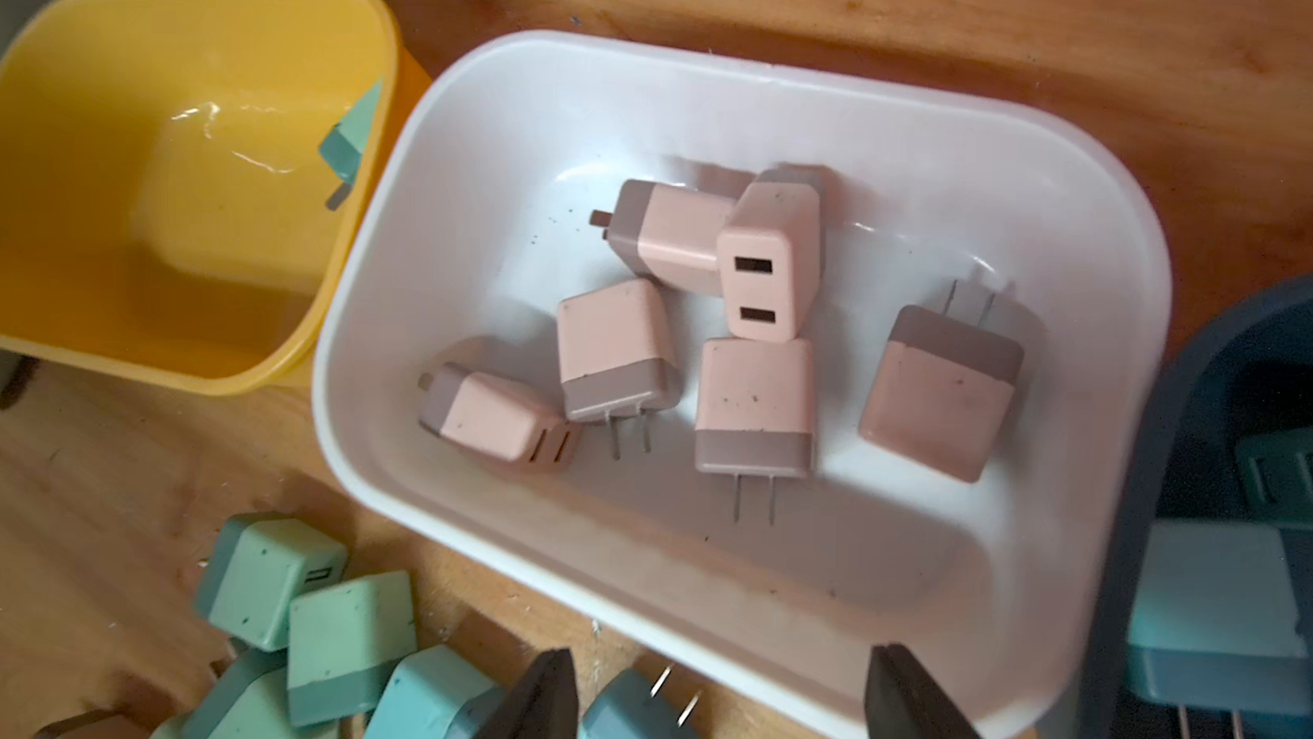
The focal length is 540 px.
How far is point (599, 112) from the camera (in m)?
0.216
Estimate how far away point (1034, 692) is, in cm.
12.1
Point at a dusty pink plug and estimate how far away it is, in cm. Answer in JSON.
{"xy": [479, 411], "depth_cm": 19.2}
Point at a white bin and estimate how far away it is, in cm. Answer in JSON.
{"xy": [972, 189], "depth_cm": 17.4}
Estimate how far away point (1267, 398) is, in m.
0.169
